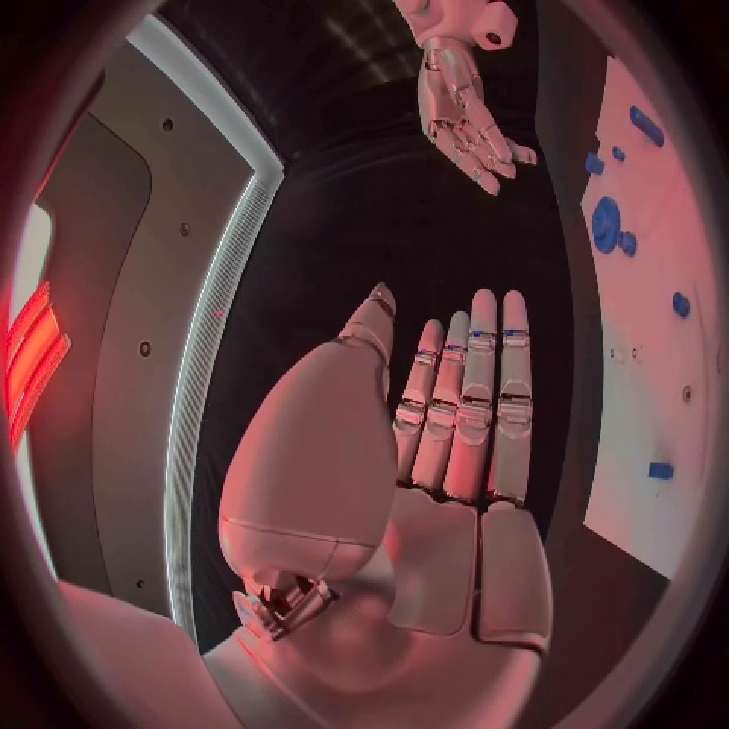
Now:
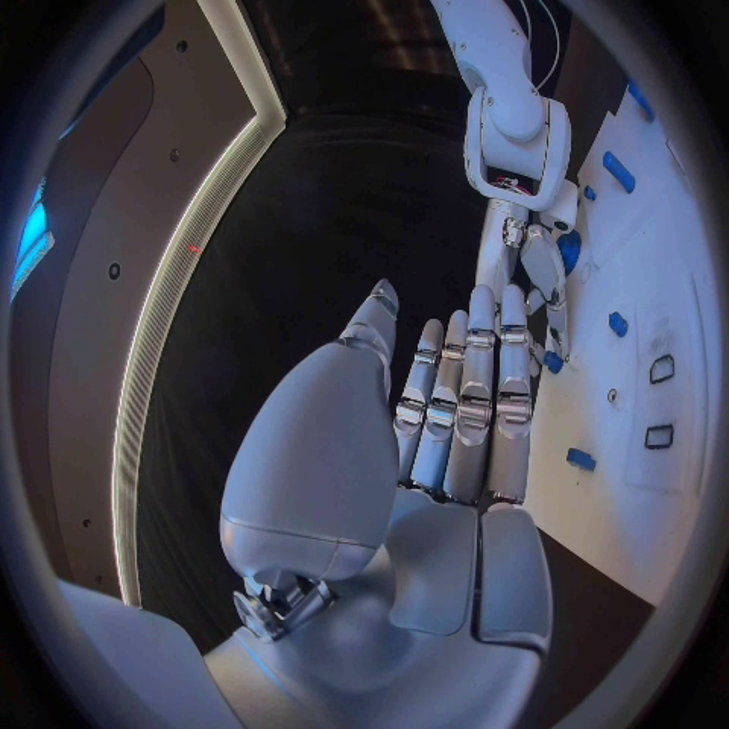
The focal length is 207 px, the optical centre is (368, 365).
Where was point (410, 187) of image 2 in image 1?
[418, 198]
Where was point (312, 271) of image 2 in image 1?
[336, 310]
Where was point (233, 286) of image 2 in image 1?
[261, 342]
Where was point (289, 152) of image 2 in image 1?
[292, 198]
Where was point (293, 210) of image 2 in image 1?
[307, 253]
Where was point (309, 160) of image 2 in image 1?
[312, 200]
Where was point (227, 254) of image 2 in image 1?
[250, 312]
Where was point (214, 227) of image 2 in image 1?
[234, 288]
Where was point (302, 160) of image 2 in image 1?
[307, 202]
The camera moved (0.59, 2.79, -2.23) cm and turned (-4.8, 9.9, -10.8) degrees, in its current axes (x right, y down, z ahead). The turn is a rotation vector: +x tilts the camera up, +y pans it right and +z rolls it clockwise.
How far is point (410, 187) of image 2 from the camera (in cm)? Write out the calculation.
Same point in image 1: (418, 198)
Lens distortion: too large to triangulate
Depth ≈ 75.9 cm
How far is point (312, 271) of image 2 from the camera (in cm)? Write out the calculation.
Same point in image 1: (336, 310)
Lens distortion: too large to triangulate
Depth ≈ 74.8 cm
